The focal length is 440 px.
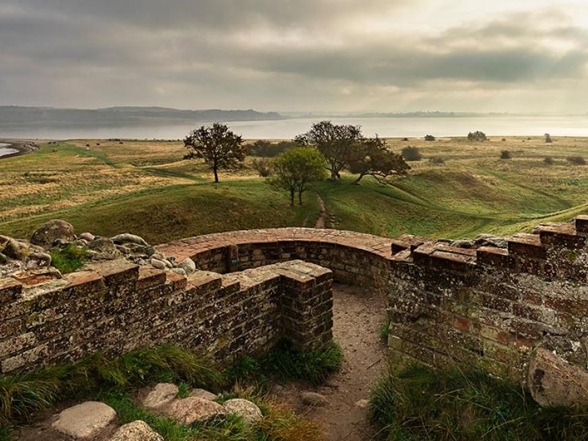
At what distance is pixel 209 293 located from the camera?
5.52 m

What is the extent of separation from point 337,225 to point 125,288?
2085 cm

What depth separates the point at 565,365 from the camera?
12.6 feet

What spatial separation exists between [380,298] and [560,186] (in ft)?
118

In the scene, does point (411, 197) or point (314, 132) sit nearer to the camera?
point (411, 197)

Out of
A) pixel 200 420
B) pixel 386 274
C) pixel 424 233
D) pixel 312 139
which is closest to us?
pixel 200 420

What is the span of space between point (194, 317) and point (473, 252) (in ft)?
10.8

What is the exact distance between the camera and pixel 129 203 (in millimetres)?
24002

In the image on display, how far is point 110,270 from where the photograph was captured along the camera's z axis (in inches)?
185

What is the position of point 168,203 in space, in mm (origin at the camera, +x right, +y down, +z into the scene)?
(-6863, -913, 24354)

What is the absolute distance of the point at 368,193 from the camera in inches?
1273

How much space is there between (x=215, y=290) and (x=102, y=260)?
4.67ft

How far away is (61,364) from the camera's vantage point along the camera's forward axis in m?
4.29

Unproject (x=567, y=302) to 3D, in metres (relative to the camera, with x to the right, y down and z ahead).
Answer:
(2.42, 0.72, 3.83)

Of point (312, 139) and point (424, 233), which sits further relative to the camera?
point (312, 139)

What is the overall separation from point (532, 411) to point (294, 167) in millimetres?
24445

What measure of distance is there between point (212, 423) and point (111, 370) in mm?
1295

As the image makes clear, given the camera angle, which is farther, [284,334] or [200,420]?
[284,334]

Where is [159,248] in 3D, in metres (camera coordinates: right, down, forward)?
(-2.97, 0.62, 9.81)

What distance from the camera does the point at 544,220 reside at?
62.8 ft

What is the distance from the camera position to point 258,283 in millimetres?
6094

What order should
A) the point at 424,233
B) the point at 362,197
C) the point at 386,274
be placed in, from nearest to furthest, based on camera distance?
the point at 386,274 < the point at 424,233 < the point at 362,197

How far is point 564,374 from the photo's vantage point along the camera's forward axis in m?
3.81
